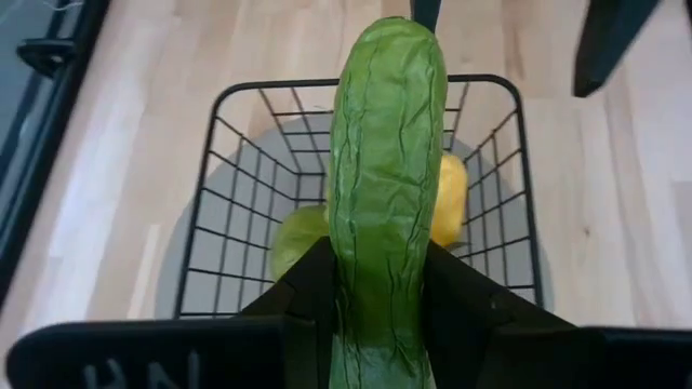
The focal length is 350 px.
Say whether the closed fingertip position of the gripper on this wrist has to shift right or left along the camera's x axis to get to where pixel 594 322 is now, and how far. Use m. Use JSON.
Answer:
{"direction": "right", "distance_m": 0.216}

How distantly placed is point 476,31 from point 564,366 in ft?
1.61

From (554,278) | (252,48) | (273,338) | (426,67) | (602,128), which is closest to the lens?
(273,338)

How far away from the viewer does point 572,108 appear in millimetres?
396

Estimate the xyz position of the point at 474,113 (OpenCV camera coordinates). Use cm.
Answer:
(14.6, -9.7, 40.6)

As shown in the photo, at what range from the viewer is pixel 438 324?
79 millimetres

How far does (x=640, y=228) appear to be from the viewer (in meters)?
0.34

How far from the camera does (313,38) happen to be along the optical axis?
472 millimetres

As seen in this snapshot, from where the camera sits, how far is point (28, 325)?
383mm

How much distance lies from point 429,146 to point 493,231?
307mm

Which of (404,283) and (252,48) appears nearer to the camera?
(404,283)

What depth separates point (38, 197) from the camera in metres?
0.43

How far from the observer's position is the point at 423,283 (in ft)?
0.29

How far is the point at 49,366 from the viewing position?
0.04 m

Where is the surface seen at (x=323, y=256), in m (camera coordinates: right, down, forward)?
(-0.006, 0.015, 0.088)

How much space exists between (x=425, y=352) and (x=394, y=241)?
31mm

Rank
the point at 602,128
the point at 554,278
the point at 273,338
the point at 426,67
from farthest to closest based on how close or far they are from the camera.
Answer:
1. the point at 602,128
2. the point at 554,278
3. the point at 426,67
4. the point at 273,338

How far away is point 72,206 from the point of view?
428 mm

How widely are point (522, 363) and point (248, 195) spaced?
0.38m

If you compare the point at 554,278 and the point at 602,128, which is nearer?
the point at 554,278

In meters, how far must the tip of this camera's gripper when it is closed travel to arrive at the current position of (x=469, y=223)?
0.27

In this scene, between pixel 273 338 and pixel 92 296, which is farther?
pixel 92 296

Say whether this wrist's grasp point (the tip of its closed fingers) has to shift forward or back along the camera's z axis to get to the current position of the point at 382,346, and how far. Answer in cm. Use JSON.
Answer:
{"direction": "back", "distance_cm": 2.4}

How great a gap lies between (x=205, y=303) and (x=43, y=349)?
1.194ft

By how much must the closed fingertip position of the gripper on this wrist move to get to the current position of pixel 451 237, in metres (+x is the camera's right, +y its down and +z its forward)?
(0.085, 0.018, 0.216)

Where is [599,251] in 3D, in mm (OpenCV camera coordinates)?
(245, 53, 339)

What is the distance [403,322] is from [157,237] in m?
0.39
